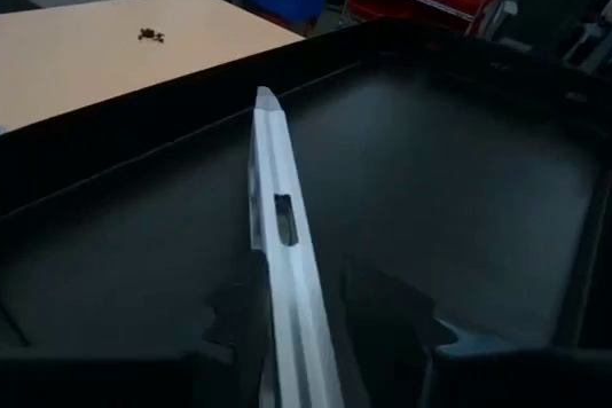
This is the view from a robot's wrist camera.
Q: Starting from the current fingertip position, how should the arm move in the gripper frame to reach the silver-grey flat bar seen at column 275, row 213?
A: 8 millimetres to the left, then 12 millimetres up, then 15 millimetres forward
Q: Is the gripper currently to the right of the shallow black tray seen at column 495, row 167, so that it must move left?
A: no
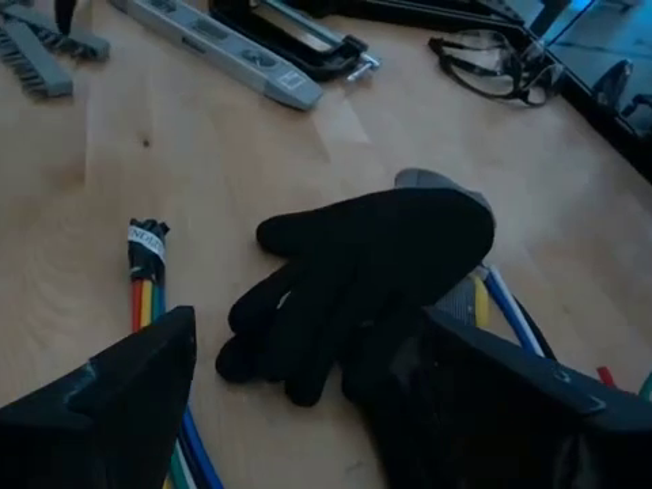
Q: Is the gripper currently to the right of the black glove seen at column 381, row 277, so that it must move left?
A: no
